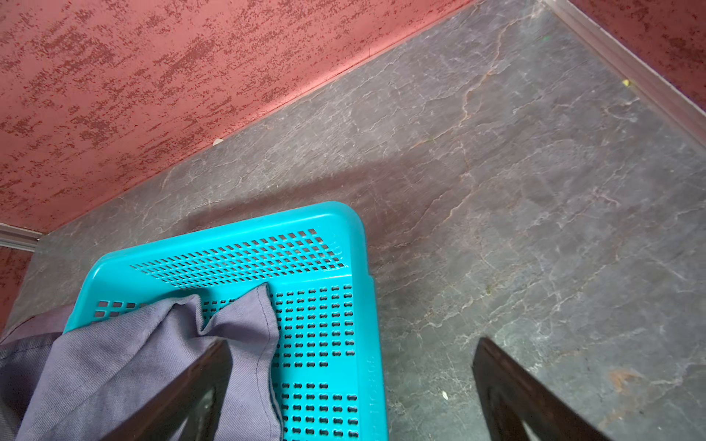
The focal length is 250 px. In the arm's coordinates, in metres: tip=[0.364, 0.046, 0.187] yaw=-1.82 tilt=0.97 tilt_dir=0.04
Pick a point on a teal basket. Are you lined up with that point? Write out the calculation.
Teal basket: pixel (300, 250)
Spot straight below the gripper: (418, 350)
Gap right in the image ~ -0.101 m
Gap up in the image ~ 0.086 m
Image right, in the arm's axes = (cos(yaw), sin(yaw)) = (cos(-1.82), sin(-1.82)) = (-0.247, -0.969)
Image up, in the arm's axes = (-sin(yaw), cos(yaw)) = (0.969, -0.247)
Move = gap right * image right + gap up * image up = -0.101 * (-0.247, -0.969) + 0.086 * (0.969, -0.247) = (0.108, 0.077) m
Target = tip + move = (0.364, 0.046) + (0.108, 0.077) = (0.472, 0.123) m
Length of the move = sqrt(0.108**2 + 0.077**2) = 0.133 m
Lined up (within 0.02 m)? 0.133 >= 0.02, so no
